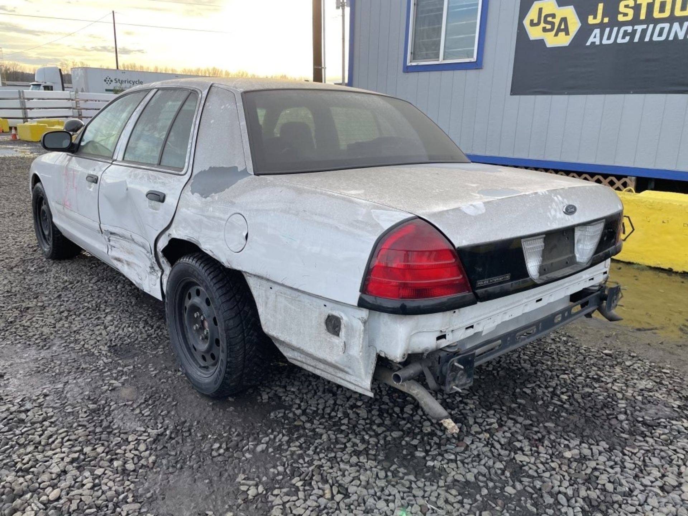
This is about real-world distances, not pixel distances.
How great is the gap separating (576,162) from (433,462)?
19.4ft

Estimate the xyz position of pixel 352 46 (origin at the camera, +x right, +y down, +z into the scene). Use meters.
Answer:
(0.15, -3.71, 9.37)

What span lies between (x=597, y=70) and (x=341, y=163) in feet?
17.9

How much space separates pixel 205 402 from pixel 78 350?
3.63 feet

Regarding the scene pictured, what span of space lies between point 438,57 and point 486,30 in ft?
2.85

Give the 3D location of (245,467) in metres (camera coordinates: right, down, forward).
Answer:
(-0.43, 0.92, 2.35)

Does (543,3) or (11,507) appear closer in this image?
(11,507)

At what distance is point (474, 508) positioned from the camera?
7.03 ft

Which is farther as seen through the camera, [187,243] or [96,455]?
[187,243]

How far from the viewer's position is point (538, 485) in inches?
89.7

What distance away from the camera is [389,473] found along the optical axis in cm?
234

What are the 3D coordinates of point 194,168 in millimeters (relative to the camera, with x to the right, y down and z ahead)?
(-800, -477, 2846)

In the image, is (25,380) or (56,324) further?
(56,324)

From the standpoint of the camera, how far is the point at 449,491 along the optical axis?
2.24 metres

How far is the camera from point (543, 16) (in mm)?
7094

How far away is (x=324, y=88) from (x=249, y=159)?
0.97 m

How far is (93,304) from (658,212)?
527 centimetres

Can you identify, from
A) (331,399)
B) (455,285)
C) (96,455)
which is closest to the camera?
(455,285)

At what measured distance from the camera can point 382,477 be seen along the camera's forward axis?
7.59 feet

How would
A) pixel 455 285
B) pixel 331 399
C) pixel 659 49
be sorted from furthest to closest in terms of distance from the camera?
pixel 659 49 > pixel 331 399 > pixel 455 285

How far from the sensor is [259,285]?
2.43 meters

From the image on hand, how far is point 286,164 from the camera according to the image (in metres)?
2.68

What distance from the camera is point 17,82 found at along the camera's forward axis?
7225 centimetres
